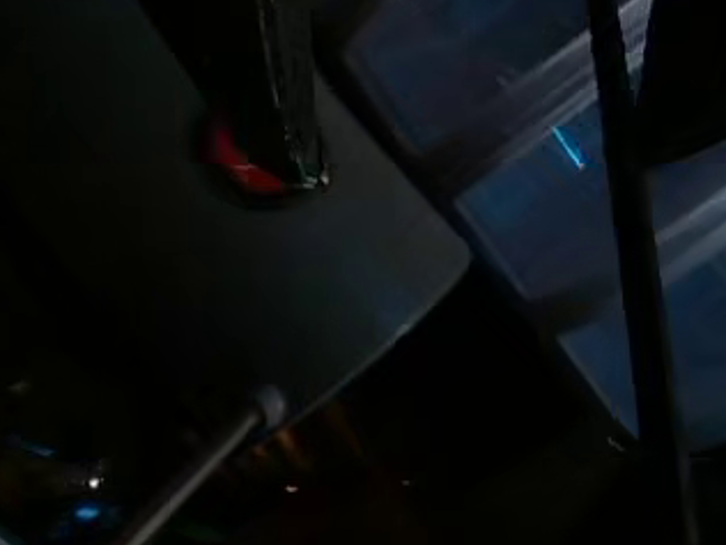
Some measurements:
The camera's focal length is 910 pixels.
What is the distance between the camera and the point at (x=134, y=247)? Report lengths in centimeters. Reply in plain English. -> Close to 32.2 centimetres.
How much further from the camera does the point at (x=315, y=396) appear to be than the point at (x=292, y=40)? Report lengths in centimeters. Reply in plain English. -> The point at (x=315, y=396) is 24.3 centimetres farther back.
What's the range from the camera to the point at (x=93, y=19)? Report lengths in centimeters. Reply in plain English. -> Somewhere near 31.3 centimetres.
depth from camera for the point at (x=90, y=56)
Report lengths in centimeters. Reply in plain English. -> 31.2 centimetres.
